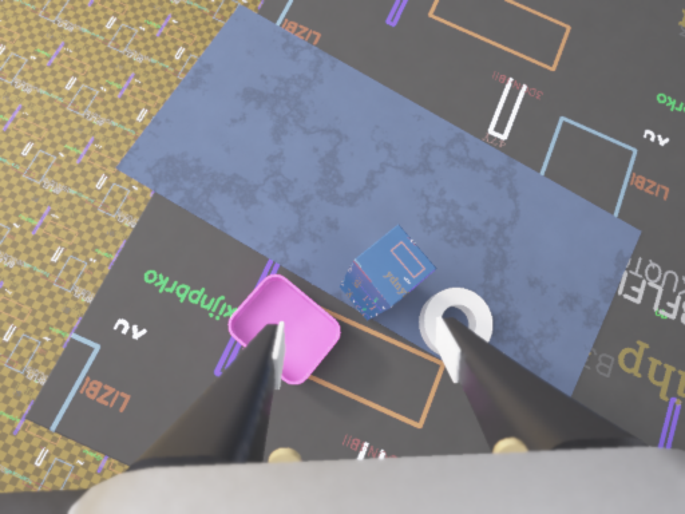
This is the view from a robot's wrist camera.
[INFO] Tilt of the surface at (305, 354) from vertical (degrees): 90°
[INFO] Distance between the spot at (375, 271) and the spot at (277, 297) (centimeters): 13.9 centimeters
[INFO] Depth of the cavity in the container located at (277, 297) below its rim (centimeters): 2.1 centimeters
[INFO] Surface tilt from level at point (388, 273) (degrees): 0°
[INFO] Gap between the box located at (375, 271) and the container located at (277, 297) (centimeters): 2.4 centimeters
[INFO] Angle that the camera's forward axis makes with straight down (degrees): 13°
